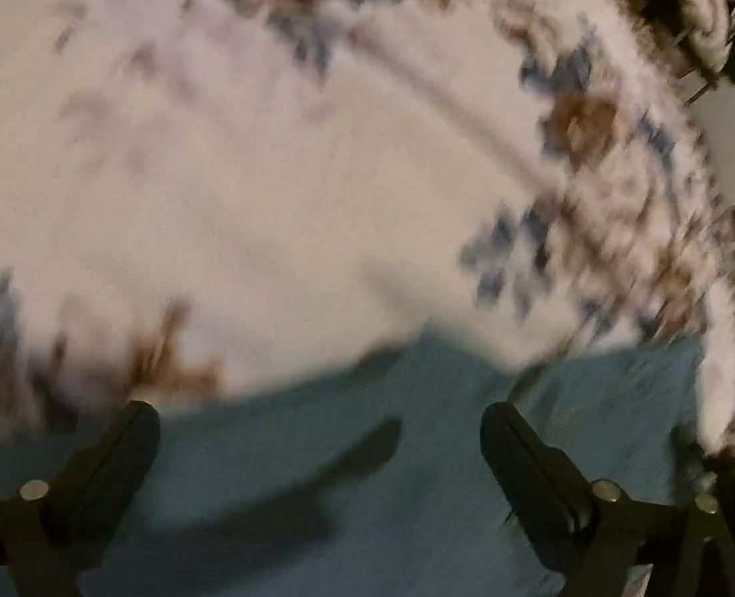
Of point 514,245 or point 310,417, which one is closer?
point 310,417

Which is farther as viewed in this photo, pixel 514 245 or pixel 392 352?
pixel 514 245

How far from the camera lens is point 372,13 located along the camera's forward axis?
0.198 m

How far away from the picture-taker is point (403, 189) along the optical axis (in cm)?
18.9

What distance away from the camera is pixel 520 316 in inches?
8.11

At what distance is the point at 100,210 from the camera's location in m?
0.137

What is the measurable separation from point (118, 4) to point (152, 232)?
5.39 inches

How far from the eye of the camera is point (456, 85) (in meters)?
0.213

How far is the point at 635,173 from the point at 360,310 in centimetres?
28.0

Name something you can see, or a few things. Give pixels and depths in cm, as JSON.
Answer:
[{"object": "white bedspread", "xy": [182, 167], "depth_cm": 15.2}, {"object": "blue denim pants", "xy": [315, 534], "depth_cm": 15.4}]

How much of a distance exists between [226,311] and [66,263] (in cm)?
7.1

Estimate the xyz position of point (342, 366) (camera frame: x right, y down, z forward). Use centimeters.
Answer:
(-1.0, 2.8, 16.7)

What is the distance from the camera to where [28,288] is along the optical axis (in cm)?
12.3

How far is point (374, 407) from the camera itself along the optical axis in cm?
17.1

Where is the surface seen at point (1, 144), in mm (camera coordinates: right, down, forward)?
(-164, -70, 120)

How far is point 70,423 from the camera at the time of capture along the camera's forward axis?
0.124 m

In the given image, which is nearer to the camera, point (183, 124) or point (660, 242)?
point (183, 124)

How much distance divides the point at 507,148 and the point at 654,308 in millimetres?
179
